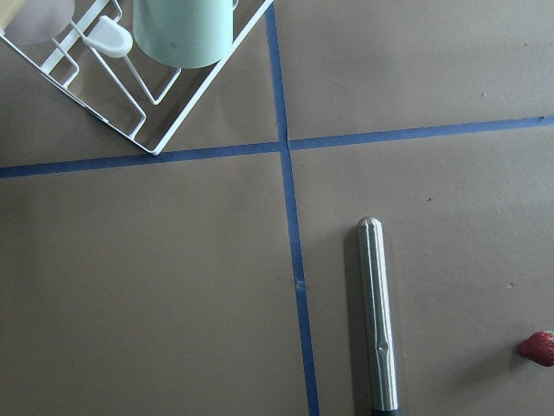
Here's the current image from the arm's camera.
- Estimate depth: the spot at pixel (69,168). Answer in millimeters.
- 396 millimeters
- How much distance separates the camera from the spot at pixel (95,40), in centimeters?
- 25.0 centimeters
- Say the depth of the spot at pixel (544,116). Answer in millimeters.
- 423 millimeters
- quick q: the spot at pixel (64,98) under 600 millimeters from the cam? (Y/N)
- Y
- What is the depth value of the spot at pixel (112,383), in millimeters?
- 383 millimeters
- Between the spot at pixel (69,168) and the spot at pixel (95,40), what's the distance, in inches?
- 7.1 inches
